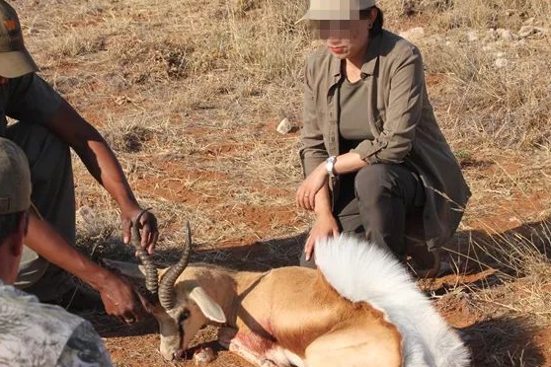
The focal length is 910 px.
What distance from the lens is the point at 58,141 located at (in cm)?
484

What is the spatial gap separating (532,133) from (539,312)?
2546 mm

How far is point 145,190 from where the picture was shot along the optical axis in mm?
6501

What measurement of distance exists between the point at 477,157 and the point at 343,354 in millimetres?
3027

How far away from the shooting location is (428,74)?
838cm

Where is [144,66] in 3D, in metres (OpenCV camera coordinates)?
(-1.26, -1.13, 8.84)

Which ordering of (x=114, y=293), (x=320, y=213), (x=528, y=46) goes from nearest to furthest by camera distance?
(x=114, y=293) → (x=320, y=213) → (x=528, y=46)

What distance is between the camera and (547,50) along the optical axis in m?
8.09

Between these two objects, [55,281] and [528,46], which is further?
[528,46]

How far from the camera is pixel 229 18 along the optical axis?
31.8 ft

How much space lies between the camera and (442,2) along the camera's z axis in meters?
9.97

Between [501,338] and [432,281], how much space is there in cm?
81

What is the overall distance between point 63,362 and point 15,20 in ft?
8.55

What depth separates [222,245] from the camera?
579 centimetres

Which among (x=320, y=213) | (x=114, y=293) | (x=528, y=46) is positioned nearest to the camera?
(x=114, y=293)

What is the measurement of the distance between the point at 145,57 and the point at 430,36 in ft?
9.33

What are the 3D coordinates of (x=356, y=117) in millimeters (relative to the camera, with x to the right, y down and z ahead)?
(419, -337, 4695)

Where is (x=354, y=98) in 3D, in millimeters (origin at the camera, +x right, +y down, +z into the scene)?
(400, -435, 4657)

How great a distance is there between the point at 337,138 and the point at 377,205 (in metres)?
0.47

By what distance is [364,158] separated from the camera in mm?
4531

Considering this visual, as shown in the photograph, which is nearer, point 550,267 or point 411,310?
point 411,310

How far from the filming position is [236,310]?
485 cm

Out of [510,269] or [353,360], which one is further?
[510,269]
